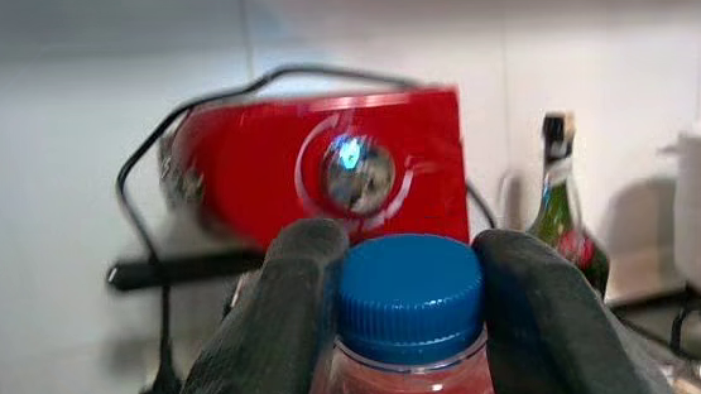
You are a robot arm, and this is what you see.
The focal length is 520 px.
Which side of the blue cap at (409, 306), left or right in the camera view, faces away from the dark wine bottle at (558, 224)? left
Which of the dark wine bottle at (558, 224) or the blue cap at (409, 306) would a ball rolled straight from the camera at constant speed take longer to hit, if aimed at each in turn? the dark wine bottle
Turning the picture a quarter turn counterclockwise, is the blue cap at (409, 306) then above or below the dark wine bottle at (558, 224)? below
